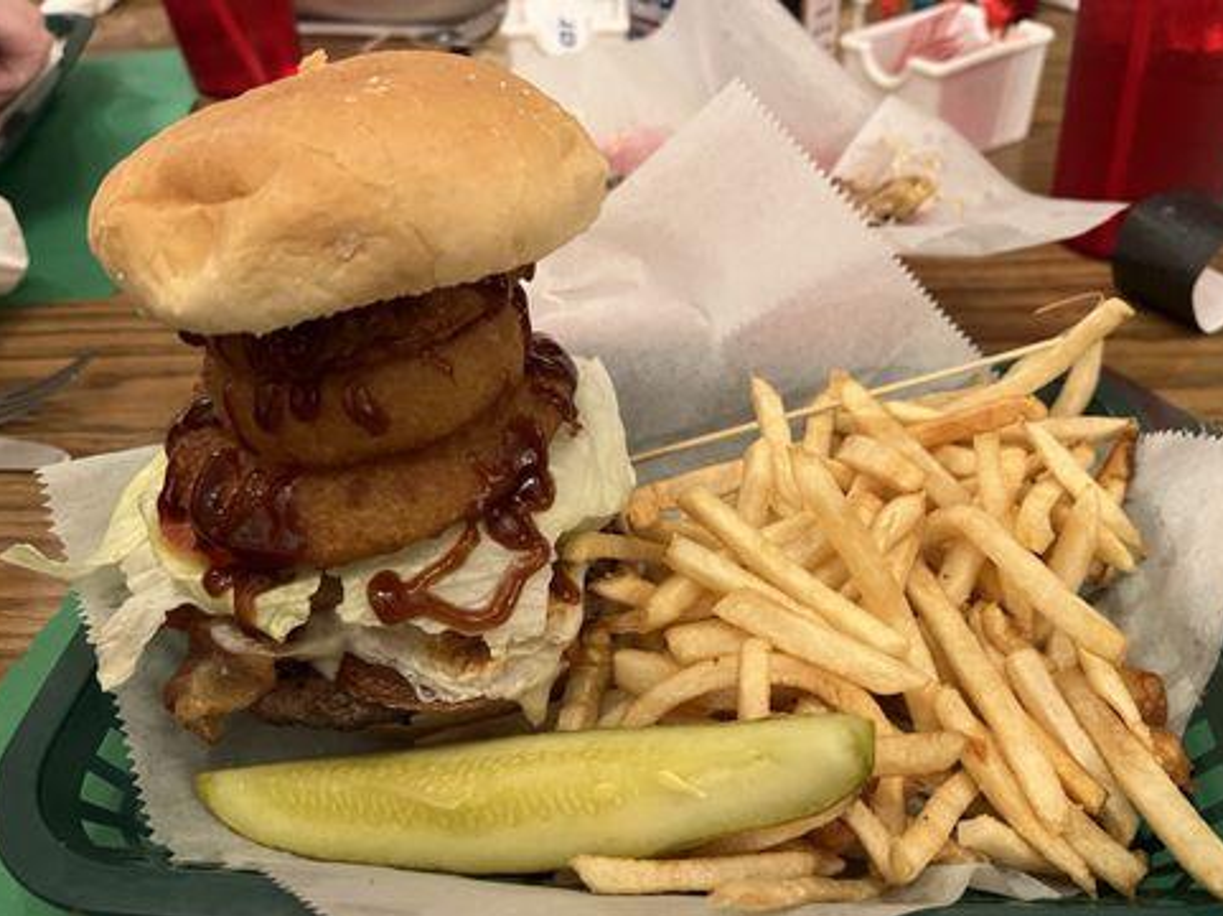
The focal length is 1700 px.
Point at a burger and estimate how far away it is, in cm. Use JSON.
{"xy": [357, 398], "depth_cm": 35.2}
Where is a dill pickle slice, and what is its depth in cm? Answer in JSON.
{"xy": [547, 792], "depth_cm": 35.4}
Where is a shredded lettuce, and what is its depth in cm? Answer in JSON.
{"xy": [354, 622], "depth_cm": 36.8}
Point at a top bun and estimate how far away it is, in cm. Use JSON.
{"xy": [344, 194], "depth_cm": 33.5}
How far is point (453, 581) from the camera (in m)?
0.37
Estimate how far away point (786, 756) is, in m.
0.34
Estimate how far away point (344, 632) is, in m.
0.38
